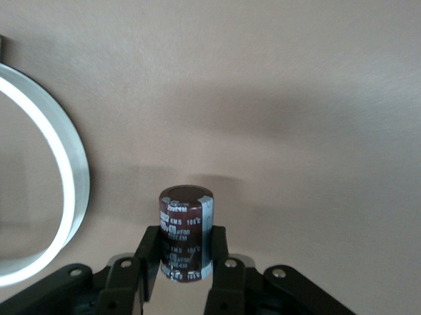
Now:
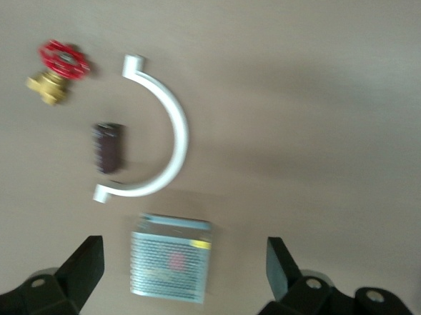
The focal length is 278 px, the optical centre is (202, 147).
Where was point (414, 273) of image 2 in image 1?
out of view
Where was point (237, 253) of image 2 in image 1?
out of view
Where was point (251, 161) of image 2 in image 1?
hidden
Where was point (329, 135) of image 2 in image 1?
[341, 178]
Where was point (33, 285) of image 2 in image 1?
on the gripper
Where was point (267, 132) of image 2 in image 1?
[230, 172]
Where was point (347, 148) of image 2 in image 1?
[374, 201]
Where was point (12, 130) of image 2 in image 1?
out of view
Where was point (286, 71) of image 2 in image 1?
[259, 63]
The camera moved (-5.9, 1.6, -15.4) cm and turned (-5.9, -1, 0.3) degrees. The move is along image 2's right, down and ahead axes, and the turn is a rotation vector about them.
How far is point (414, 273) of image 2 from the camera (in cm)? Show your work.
Same point in image 1: out of view, so can't triangulate
Depth ≈ 40.1 cm
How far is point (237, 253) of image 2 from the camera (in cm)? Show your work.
Same point in image 1: out of view, so can't triangulate
Depth ≈ 41.2 cm
